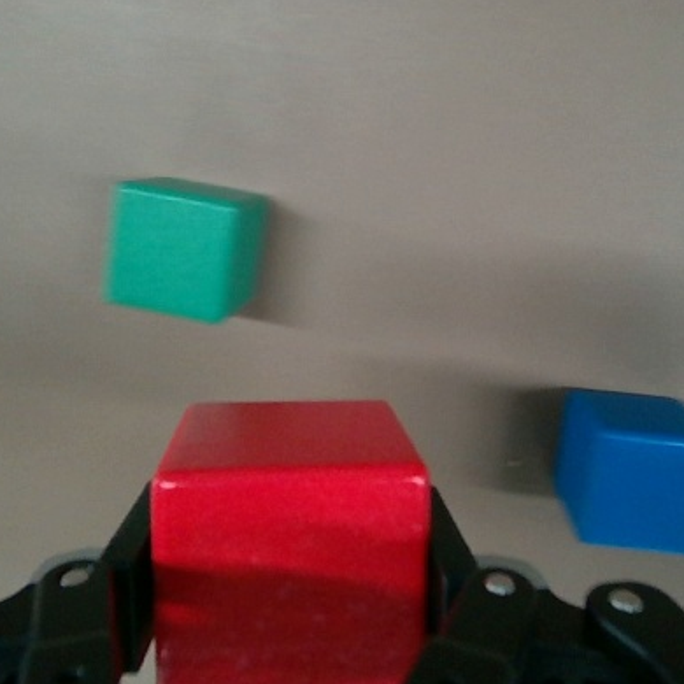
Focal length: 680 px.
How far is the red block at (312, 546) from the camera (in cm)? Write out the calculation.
Physical size ≈ 5.1 cm
Endpoints: (151, 546), (428, 546)
Size in pixels = 428 − 151 = 277 px
Depth = focal length × physical size ÷ size in pixels = 680 × 5.1 ÷ 277 = 12.5 cm
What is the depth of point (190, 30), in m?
0.291
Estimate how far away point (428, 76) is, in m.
0.286
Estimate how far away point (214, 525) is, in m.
0.124
